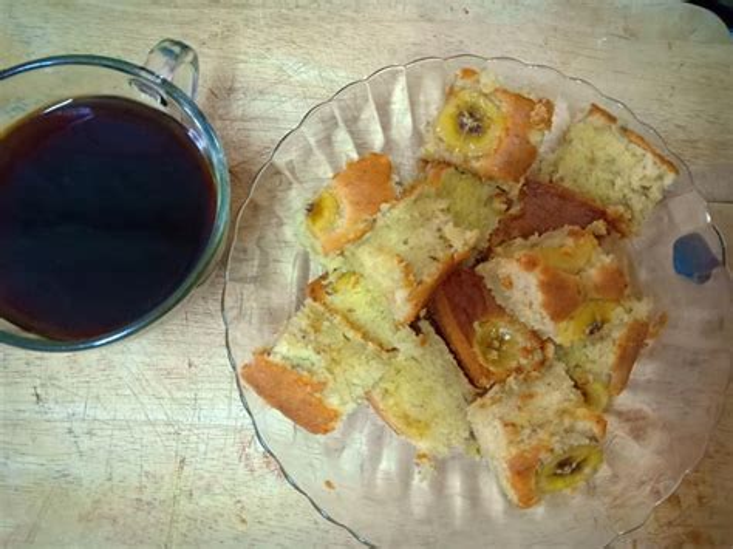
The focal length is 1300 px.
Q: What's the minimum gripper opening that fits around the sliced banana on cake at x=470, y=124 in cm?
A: About 2.4 cm
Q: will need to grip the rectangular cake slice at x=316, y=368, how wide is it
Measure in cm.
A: About 4.5 cm
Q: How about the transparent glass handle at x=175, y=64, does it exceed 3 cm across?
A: Nope
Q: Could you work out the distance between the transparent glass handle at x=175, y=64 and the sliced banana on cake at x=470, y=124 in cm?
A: About 11.3 cm
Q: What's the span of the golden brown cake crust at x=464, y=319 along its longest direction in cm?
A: About 4.2 cm
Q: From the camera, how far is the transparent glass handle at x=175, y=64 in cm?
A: About 48.6 cm
